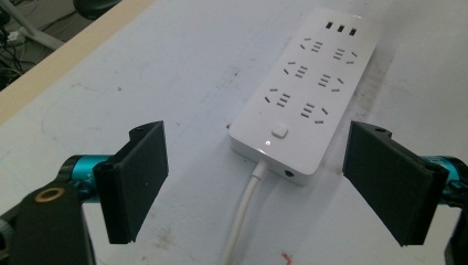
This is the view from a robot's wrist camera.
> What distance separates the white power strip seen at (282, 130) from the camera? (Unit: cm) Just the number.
21.6
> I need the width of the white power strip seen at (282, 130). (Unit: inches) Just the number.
3.3
